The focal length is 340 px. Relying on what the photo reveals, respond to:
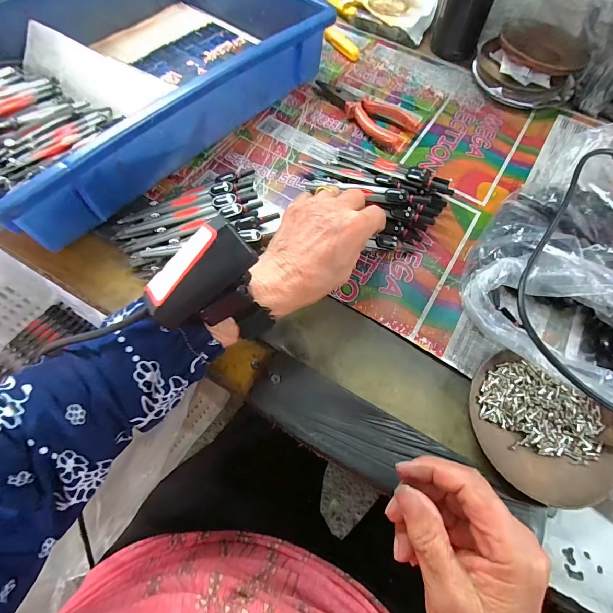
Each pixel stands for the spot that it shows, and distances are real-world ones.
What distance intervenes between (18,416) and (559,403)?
366mm

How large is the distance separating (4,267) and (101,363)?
1.687 feet

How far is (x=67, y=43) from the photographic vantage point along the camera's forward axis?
15.98 inches

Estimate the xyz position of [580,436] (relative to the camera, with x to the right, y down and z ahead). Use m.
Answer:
(0.212, 0.100, 0.253)

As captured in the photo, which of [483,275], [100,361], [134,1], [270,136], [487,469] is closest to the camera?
[100,361]

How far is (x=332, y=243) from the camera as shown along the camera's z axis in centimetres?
24.4

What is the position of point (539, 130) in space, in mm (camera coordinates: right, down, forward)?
(300, -227, 429)

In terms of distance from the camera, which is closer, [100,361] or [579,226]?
[100,361]

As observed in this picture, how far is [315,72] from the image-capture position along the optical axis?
457mm

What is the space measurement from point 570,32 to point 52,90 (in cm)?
63.5

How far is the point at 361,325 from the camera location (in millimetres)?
300

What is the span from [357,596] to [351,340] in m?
0.229

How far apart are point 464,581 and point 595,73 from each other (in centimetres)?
59.8

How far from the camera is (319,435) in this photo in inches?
9.95

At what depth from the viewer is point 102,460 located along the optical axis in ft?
0.720

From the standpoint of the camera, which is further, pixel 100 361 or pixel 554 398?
pixel 554 398

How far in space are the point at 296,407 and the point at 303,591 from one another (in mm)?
147

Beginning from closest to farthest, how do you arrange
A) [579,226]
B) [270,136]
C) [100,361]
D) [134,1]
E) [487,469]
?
1. [100,361]
2. [487,469]
3. [579,226]
4. [270,136]
5. [134,1]

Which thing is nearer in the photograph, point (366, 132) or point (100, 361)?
point (100, 361)

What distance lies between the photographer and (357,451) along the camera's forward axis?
249 millimetres

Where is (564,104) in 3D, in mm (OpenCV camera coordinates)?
(348, -272, 449)

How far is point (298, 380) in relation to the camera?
26.8 centimetres

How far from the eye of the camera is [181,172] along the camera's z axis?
1.234ft
